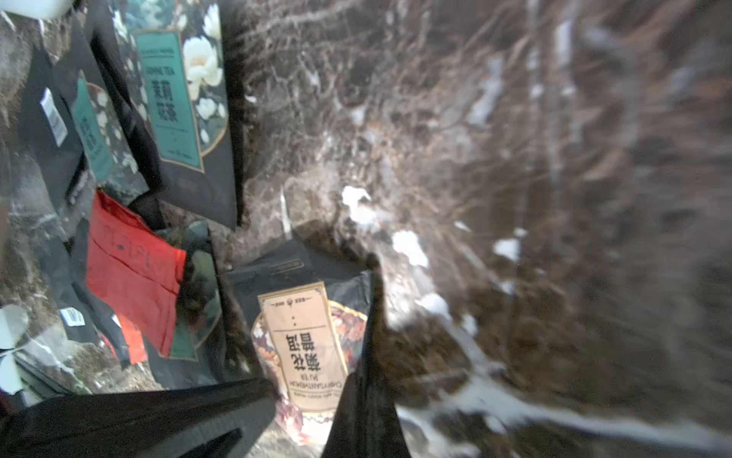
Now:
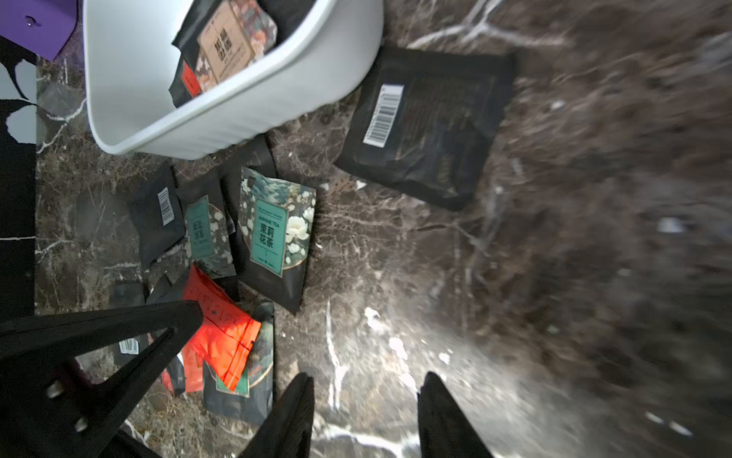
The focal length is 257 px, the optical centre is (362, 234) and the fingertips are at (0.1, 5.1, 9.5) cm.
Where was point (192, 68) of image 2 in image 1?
out of view
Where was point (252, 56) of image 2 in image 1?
out of view
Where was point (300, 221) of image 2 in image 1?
[203, 46]
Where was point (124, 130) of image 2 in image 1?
out of view
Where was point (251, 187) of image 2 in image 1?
[125, 22]
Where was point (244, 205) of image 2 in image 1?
[129, 65]
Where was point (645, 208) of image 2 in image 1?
out of view
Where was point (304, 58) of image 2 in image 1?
out of view
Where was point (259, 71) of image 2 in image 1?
out of view
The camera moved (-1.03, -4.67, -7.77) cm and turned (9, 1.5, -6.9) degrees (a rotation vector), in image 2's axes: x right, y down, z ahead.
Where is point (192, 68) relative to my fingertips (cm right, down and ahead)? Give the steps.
Match in image 1: out of view, so can't triangulate
Estimated depth ~ 19.3 cm
Right of the camera ~ -12.8 cm
Down from the camera ~ -11.6 cm
Offset = (right, down, depth) - fingertips = (-12.8, -11.6, 19.3) - (0.1, 5.1, 9.5) = (-12.9, -16.7, 9.8) cm
Between the fingers? no
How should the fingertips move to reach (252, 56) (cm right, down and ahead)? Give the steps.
Match in image 1: out of view, so can't triangulate
Estimated depth ~ 16.6 cm
Right of the camera ~ -7.1 cm
Down from the camera ~ -10.7 cm
Offset = (right, down, depth) - fingertips = (-7.1, -10.7, 16.6) - (0.1, 5.1, 9.5) = (-7.2, -15.8, 7.1) cm
Between the fingers? no
